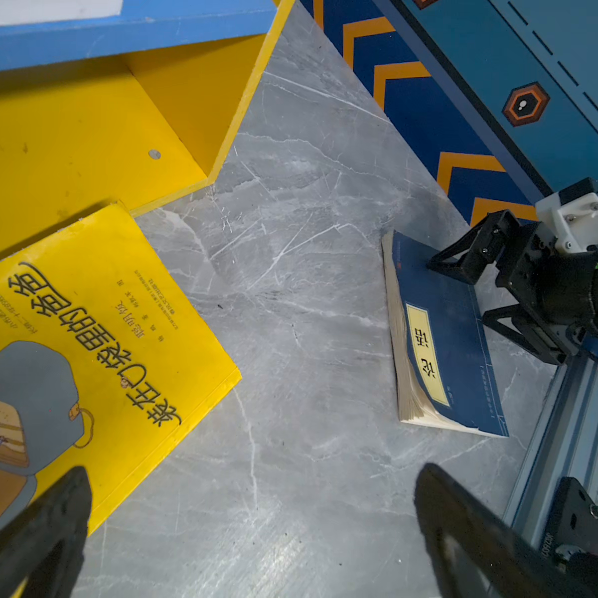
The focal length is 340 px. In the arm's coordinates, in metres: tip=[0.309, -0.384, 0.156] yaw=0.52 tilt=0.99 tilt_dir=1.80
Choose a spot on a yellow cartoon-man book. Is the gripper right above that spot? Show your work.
Yellow cartoon-man book: pixel (49, 363)
Spot straight below the gripper: (160, 480)
Offset right in the image ≈ -0.073 m
Offset up in the image ≈ 0.056 m
Image right, in the arm's axes = (cos(yaw), sin(yaw)) = (cos(0.52), sin(0.52)) = (0.868, 0.497)
Image up, in the arm's axes = (-sin(yaw), cos(yaw)) = (-0.497, 0.868)
Move = offset right · image right + offset up · image up = -0.073 · (0.868, 0.497) + 0.056 · (-0.497, 0.868) = (-0.091, 0.012) m
New position = tip + move = (0.309, -0.384) + (-0.091, 0.012) = (0.218, -0.372) m
Distance to move = √((-0.091)² + 0.012²) = 0.092 m
Lined up (within 0.02 m)? 0.092 ≥ 0.02, so no
